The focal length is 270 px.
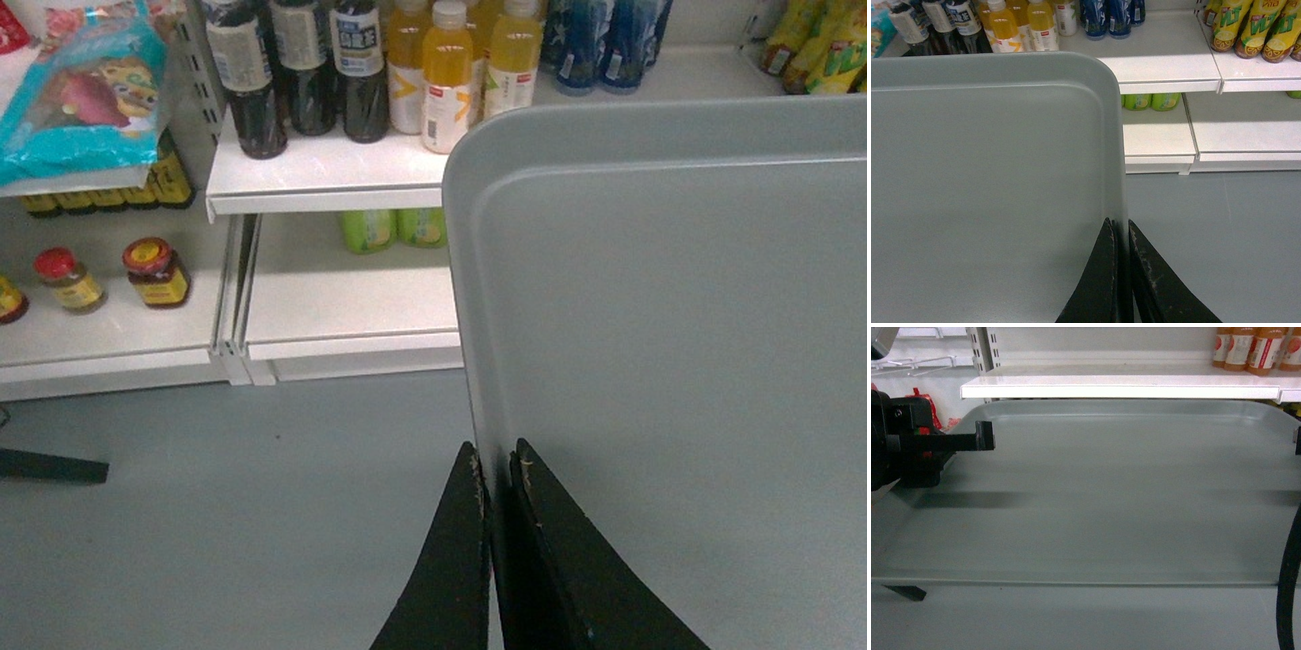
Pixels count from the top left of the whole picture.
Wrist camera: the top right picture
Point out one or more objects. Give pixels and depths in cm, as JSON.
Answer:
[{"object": "tray", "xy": [992, 189], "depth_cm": 11.8}]

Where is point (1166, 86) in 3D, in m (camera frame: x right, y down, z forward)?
(0.201, -0.216, 0.725)

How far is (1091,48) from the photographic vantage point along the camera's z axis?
2.687 feet

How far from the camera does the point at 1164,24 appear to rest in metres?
0.876

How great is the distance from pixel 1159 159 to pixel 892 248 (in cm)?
86.2

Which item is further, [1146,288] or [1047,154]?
[1047,154]

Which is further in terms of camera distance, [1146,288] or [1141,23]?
[1141,23]

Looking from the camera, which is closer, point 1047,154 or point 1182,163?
point 1047,154

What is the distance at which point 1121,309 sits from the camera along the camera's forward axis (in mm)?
86

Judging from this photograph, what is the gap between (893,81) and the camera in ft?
0.537

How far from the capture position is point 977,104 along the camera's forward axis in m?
0.147

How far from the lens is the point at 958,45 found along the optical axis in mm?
774

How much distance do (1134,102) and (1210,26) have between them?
0.332 metres

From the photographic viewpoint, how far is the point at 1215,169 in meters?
1.001

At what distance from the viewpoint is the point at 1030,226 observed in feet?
0.355

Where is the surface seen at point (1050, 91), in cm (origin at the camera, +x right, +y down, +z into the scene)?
(-2.3, -4.1, 14.9)

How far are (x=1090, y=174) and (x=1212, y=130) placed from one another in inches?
36.65

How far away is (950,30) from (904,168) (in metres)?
0.777
